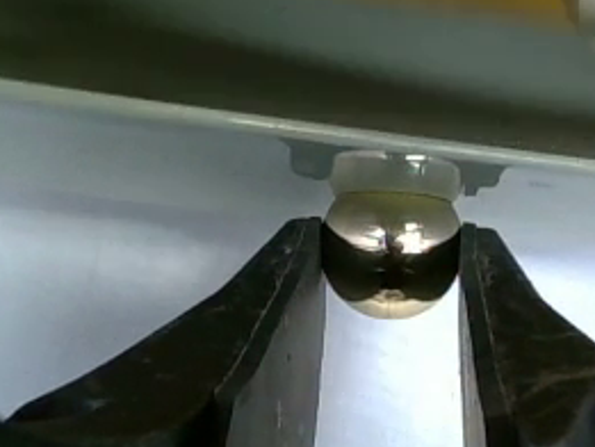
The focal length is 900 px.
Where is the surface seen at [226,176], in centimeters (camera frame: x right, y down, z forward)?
(-1.1, -0.7, 14.2)

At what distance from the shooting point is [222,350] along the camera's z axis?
9.5 centimetres

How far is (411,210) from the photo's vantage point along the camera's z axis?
13.5 cm

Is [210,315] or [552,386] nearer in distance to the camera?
[552,386]

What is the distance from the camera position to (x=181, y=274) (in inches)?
7.63

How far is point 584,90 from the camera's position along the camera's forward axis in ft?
0.421

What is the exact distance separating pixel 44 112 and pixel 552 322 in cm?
6.9

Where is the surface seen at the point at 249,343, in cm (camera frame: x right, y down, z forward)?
(-0.5, 1.2, 9.6)

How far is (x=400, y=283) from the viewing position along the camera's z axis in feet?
0.447

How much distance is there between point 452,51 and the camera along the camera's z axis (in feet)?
0.411

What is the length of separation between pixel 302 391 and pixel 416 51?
1.94 inches

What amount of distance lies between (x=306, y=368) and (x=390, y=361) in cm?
7.8

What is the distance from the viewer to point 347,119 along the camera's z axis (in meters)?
0.122

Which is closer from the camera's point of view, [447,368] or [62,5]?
[62,5]

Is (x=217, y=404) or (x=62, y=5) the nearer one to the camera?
(x=217, y=404)

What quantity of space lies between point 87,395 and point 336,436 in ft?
0.391

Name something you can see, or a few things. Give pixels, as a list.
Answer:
- grey drawer (55,58)

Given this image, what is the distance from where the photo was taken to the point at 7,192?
189mm
